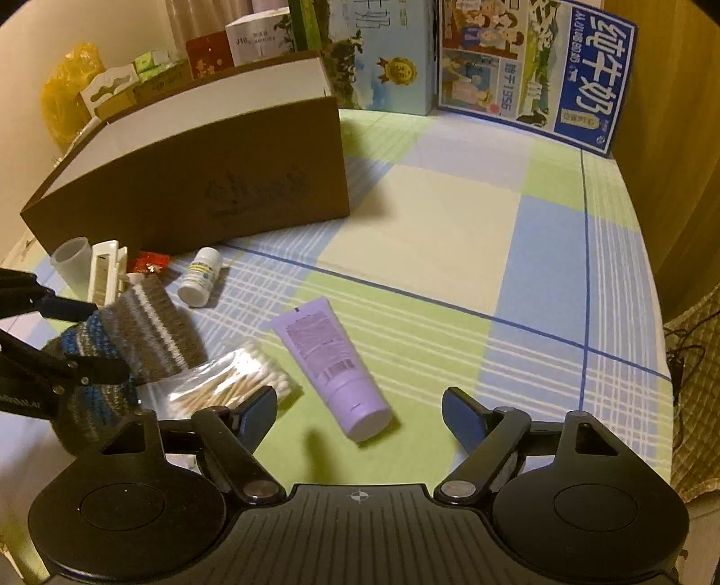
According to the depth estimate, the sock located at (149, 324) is 20.5 cm from the camera.
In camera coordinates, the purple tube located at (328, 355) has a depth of 19.5 cm.
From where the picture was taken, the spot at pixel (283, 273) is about 27.0 cm away.
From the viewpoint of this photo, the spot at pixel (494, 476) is 6.2 cm away.
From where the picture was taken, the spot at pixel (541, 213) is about 29.1 cm away.
